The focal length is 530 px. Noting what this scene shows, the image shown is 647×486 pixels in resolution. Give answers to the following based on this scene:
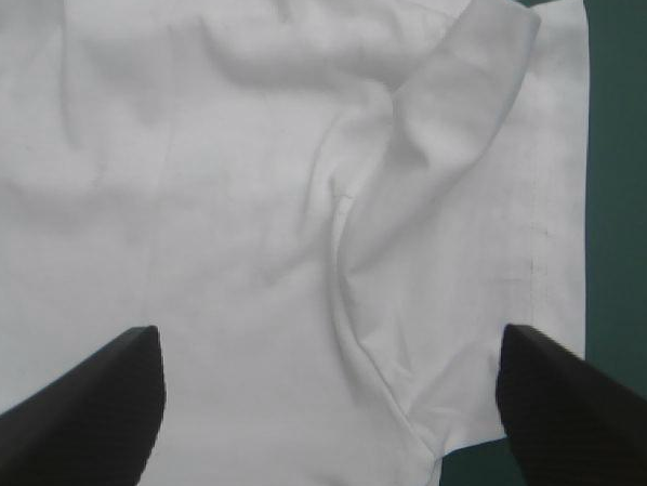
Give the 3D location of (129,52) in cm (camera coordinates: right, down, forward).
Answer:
(-10.2, -10.1, 28.0)

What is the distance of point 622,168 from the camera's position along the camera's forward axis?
0.764 feet

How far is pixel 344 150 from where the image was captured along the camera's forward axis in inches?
10.16

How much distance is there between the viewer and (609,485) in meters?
0.080

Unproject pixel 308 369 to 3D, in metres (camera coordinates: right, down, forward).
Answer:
(-0.007, 0.061, 0.261)

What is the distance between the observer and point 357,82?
0.257 metres

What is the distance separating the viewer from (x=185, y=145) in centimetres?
27.4

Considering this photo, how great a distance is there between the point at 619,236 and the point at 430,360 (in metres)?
0.098

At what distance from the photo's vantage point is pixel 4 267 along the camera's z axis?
0.295m

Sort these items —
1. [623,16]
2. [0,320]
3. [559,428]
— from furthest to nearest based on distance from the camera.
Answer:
[0,320] → [623,16] → [559,428]

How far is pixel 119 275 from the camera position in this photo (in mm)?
281

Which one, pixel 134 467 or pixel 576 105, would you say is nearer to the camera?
pixel 134 467

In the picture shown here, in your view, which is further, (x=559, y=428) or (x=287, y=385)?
(x=287, y=385)

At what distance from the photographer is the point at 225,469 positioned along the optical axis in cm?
26.3

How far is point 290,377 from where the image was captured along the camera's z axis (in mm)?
262

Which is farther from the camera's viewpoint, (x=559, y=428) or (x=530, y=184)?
(x=530, y=184)

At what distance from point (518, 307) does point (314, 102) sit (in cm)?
13.6

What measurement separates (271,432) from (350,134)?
0.488ft

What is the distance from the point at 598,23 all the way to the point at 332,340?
0.613ft

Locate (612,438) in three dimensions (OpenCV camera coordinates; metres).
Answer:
(0.042, 0.028, 0.079)

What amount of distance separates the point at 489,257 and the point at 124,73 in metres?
0.208

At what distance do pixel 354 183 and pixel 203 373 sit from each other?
0.121m

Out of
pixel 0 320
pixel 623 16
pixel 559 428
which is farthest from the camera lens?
pixel 0 320
